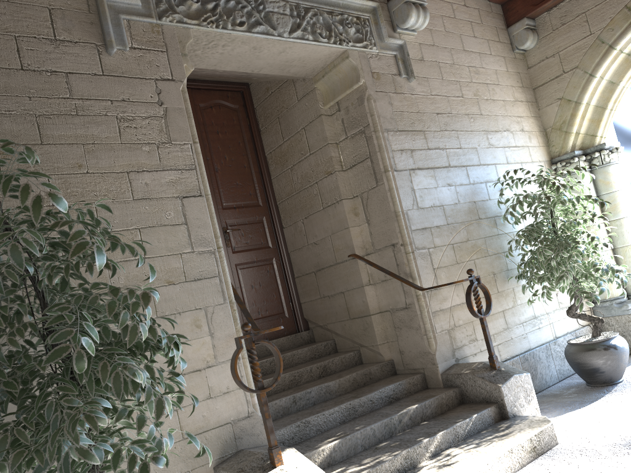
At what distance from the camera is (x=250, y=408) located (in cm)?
261

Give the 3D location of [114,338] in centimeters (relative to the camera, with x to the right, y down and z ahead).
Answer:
(-61, 23, 167)

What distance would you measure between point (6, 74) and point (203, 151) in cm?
188

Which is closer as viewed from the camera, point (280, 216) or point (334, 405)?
point (334, 405)

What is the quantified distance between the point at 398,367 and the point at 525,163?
6.80ft

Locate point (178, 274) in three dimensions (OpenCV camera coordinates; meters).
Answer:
(-0.64, 0.06, 2.53)

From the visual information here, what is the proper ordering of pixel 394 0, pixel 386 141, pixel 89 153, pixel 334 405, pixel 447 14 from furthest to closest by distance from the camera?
pixel 447 14
pixel 394 0
pixel 386 141
pixel 334 405
pixel 89 153

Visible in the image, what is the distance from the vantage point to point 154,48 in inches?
106

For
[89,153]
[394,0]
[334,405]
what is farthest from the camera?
[394,0]

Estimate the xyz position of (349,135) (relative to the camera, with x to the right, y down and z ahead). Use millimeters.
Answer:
(234, -867, 3733)

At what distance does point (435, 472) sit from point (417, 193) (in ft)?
5.95

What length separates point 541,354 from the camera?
4.03 m

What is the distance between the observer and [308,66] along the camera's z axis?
3631mm

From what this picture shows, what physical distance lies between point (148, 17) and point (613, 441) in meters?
3.09

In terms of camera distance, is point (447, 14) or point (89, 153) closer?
point (89, 153)

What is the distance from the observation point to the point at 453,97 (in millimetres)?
4082

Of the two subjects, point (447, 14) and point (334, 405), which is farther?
point (447, 14)

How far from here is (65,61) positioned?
95.6 inches

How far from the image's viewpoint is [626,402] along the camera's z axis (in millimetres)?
3223

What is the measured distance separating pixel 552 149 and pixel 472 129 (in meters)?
1.05

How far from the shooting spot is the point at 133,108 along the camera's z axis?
2.57 m

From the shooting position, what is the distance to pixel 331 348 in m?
4.05

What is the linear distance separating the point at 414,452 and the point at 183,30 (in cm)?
243
